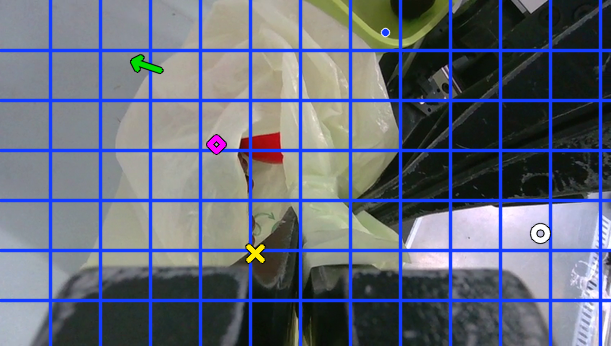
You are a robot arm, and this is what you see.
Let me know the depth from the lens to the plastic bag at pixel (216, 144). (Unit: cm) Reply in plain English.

The camera is 15.9cm from the plastic bag at pixel (216, 144).

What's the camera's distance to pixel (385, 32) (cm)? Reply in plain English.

46.0cm.

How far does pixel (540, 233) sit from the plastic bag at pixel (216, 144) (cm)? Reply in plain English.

Roughly 56.4cm in a straight line.

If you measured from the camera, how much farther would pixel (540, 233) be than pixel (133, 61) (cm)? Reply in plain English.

About 15.6cm.

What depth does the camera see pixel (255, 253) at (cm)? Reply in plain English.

It's 8.8cm away.

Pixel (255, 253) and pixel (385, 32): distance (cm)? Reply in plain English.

I'd say 45.7cm.

